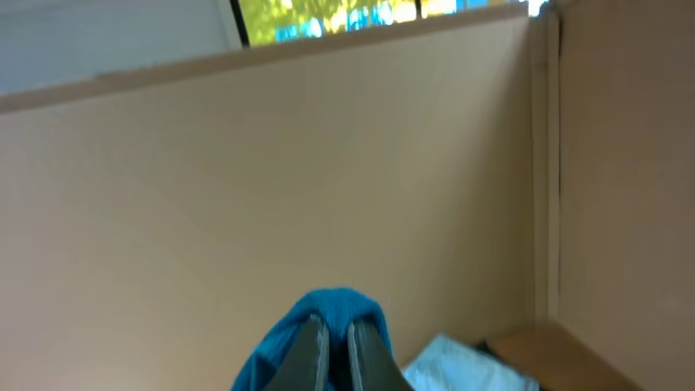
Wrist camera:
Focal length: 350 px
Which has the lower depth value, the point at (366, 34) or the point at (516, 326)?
The point at (366, 34).
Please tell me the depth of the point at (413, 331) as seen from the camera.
837 mm.
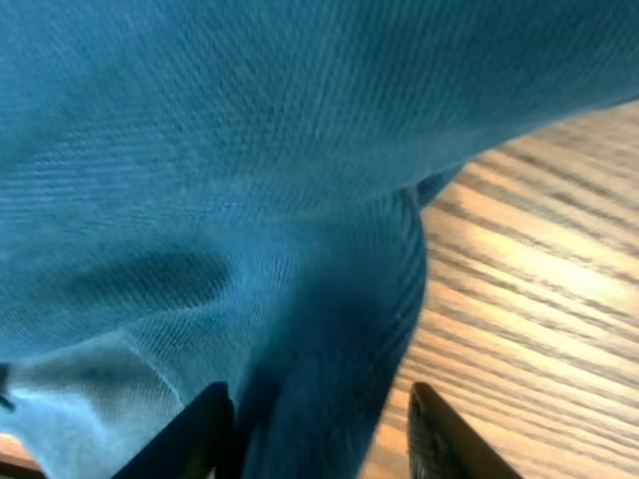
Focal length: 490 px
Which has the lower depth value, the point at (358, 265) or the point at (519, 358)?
The point at (358, 265).
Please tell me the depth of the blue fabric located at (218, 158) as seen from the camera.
79 mm.
